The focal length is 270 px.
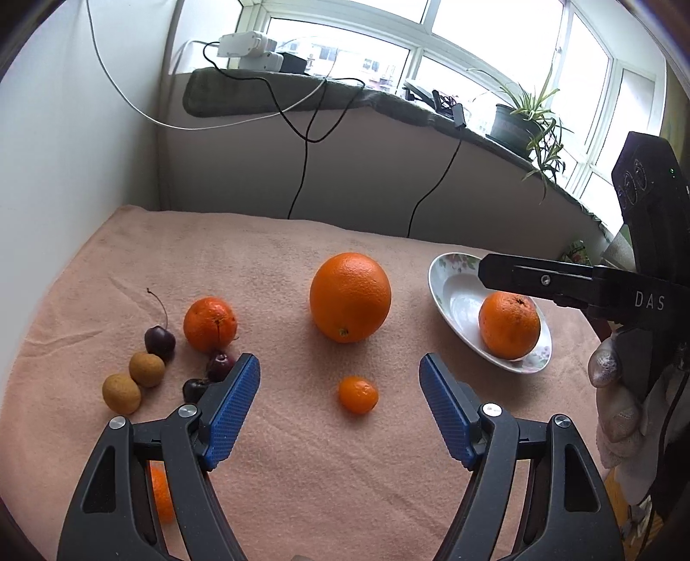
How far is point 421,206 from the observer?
0.497m

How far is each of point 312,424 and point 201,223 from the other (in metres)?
0.258

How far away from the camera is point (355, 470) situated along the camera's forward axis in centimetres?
13.6

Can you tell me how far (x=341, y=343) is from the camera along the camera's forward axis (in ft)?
0.696

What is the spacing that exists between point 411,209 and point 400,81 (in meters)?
0.908

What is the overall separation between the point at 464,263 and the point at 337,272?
203 mm

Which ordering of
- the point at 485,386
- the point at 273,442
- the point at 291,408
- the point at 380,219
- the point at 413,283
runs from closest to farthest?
1. the point at 273,442
2. the point at 291,408
3. the point at 485,386
4. the point at 413,283
5. the point at 380,219

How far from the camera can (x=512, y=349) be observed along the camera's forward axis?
207mm

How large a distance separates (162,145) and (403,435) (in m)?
0.525

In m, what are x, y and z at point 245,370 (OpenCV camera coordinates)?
(-0.038, 0.034, 0.098)

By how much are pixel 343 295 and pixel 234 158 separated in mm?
344

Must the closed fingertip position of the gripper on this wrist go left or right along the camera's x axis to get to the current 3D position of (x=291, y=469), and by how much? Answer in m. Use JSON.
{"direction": "left", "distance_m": 0.028}

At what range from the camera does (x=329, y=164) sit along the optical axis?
16.27 inches

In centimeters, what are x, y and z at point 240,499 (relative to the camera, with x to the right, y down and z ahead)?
(-5.6, 12.0, 10.6)

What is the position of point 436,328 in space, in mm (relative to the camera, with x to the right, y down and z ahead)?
(97, 41, 253)

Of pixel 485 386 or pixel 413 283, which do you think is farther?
pixel 413 283

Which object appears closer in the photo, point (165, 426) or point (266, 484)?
point (165, 426)

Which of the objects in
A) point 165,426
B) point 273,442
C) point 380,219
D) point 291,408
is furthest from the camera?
point 380,219

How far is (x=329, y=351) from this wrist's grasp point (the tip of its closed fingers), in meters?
0.075

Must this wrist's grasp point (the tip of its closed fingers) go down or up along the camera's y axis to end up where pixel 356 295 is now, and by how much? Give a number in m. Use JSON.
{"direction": "up", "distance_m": 0.029}

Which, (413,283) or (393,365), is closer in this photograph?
(393,365)

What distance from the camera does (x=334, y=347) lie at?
8.17 inches

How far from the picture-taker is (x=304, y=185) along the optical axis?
433 millimetres

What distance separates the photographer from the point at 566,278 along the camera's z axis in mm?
84

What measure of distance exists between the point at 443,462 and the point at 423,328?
132 mm

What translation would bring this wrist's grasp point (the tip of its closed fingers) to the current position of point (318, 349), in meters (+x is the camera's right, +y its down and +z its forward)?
(-0.017, 0.014, 0.072)

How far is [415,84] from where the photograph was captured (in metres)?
0.600
